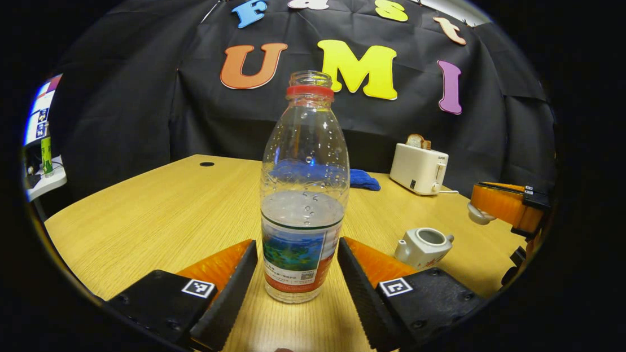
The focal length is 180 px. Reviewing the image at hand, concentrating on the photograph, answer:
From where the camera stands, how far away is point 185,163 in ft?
1.57

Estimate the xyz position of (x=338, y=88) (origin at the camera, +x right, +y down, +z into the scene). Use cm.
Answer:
(9.1, -33.5, 54.4)

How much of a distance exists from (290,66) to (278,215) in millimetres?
653

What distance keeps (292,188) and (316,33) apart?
2.531 ft

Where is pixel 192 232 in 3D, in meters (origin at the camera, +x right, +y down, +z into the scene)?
(-0.158, 0.087, 0.190)

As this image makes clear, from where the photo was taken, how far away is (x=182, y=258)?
13.9 cm

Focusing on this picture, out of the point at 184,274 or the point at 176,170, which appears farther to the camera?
the point at 176,170

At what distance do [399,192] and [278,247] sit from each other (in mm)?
452

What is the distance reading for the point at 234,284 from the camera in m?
0.08

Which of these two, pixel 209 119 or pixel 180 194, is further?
pixel 209 119

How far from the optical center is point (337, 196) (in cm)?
9.5

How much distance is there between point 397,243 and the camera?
22.9 centimetres

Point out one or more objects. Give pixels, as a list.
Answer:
- pale lid (479, 215)

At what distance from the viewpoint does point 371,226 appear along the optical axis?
27.6 cm

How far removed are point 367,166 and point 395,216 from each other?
1.133 feet

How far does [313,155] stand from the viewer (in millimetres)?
86

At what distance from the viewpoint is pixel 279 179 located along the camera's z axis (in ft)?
0.29

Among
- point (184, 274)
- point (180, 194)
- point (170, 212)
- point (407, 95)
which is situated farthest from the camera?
point (407, 95)
